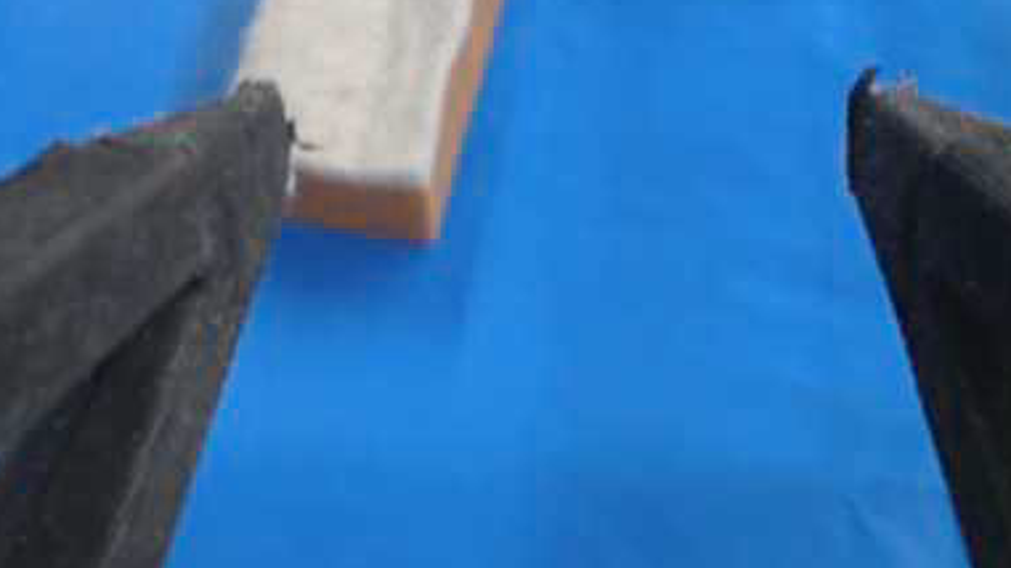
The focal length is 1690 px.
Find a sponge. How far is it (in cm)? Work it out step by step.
Position in the image: (380, 3)
Opposite edges: (260, 3), (483, 64)
Size in the image = √((483 - 260)² + (64 - 3)²) = 231 px
True size ≈ 6.0 cm
Distance from the camera = focal length × true size / size in the image = 1690 × 6.0 / 231 = 43.9 cm
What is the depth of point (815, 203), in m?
0.437
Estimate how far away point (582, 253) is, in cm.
42.6
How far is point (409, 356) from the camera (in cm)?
40.8
